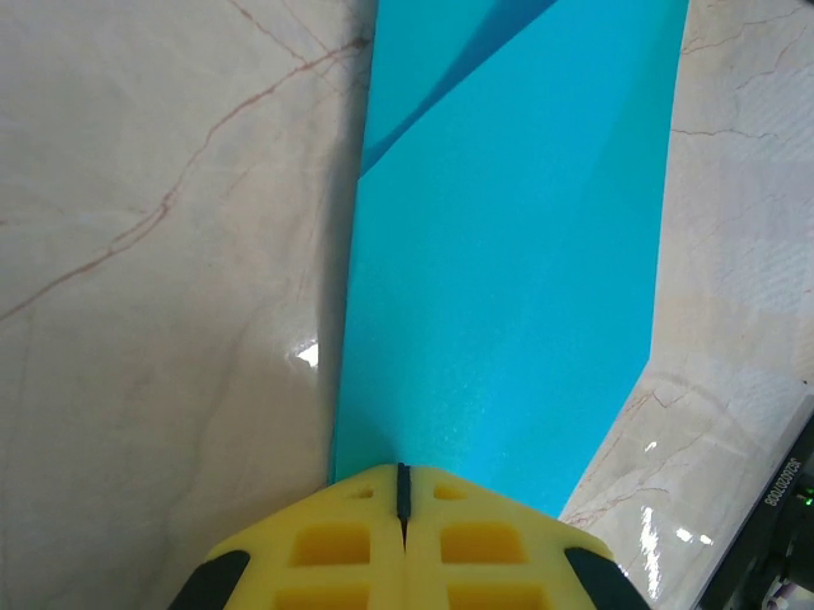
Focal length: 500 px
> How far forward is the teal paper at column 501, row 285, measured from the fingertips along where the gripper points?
roughly 0.022 metres
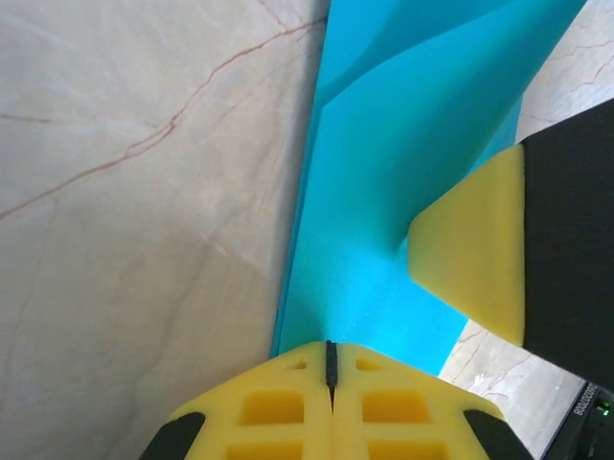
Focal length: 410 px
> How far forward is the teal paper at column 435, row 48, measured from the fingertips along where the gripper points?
roughly 0.036 metres
